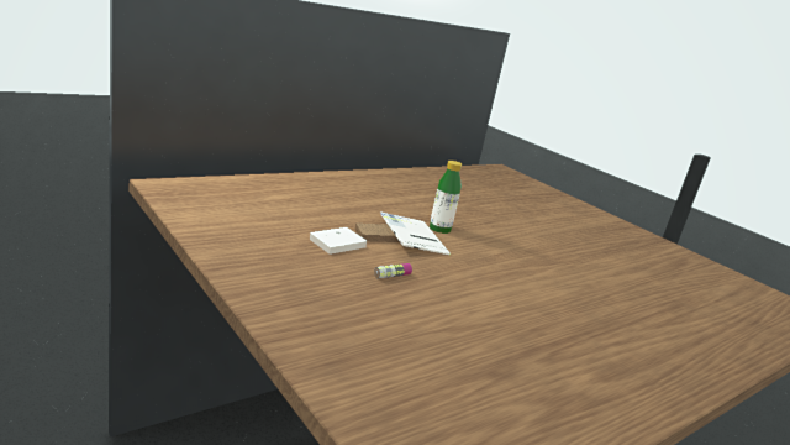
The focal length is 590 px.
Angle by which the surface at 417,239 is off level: 9°
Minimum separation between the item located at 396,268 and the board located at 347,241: 9.9 cm
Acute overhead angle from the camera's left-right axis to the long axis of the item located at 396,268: 33°
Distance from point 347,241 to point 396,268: 13.2 cm
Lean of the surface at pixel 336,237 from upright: 90°
